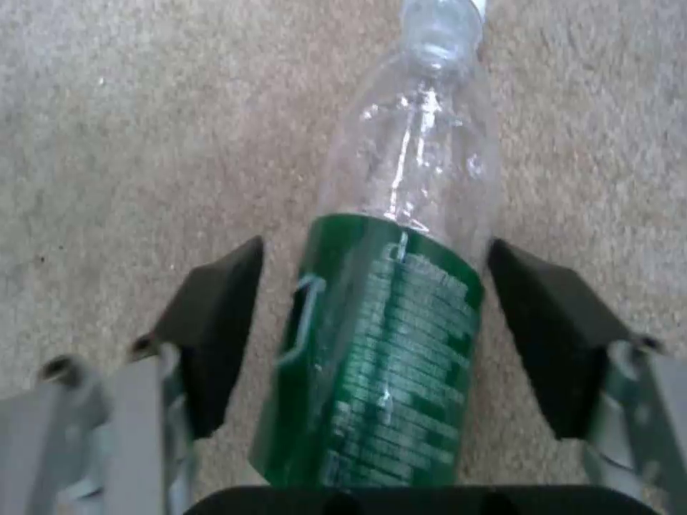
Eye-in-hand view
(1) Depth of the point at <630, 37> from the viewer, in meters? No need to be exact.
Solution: 0.15 meters.
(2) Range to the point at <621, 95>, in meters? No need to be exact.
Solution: 0.15 meters.
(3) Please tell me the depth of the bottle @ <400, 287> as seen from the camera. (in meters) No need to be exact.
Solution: 0.09 meters.
